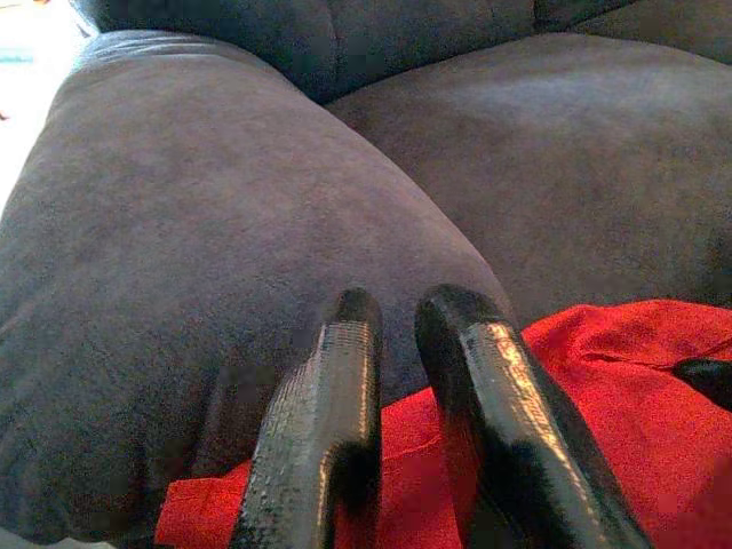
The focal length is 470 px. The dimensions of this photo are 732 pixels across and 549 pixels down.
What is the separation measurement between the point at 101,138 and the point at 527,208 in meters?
0.321

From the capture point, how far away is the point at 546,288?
0.346 metres

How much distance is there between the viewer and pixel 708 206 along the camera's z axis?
390 mm

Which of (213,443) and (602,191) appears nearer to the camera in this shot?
(213,443)

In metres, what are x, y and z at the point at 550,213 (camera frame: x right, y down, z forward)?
(0.154, -0.051, 0.388)

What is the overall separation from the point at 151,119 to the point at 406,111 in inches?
13.21

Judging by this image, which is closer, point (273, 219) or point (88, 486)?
point (88, 486)

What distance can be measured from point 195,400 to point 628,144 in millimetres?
443

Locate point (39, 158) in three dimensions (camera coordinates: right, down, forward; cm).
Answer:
(-21.0, -7.4, 29.2)

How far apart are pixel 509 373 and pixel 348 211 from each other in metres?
0.171

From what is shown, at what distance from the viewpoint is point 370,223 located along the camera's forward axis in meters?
0.225

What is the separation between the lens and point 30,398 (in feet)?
0.548

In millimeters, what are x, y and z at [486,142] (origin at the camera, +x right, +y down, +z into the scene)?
(119, -133, 465)

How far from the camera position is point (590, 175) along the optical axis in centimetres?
41.1

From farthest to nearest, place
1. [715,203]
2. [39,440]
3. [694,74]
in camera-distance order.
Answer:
[694,74] > [715,203] > [39,440]

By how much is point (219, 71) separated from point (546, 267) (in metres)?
0.320

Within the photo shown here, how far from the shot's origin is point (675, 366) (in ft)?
0.805

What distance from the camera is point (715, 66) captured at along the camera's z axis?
0.559 metres

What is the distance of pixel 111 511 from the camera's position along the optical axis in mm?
166

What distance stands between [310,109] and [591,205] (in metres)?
0.249

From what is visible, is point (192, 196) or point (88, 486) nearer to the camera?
point (88, 486)

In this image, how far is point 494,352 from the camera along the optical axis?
66mm

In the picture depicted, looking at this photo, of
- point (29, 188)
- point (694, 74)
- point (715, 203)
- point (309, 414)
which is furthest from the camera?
point (694, 74)
